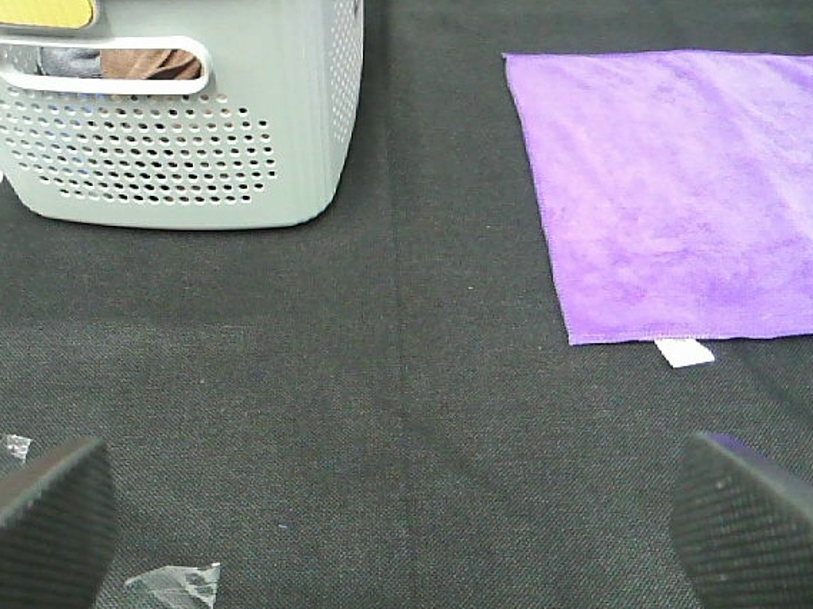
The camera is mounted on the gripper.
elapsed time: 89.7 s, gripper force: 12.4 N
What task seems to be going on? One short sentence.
The gripper seems to be handling laundry, perhaps folding cloths or putting them in a basket.
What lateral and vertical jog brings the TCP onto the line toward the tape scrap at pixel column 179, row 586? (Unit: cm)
left: 11; down: 19
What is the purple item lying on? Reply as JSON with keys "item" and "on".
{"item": "purple cloth", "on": "black fabric surface"}
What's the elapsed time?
89.7 s
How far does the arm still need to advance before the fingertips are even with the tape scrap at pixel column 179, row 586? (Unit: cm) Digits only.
18
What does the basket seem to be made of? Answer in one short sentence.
It seems to be made of plastic.
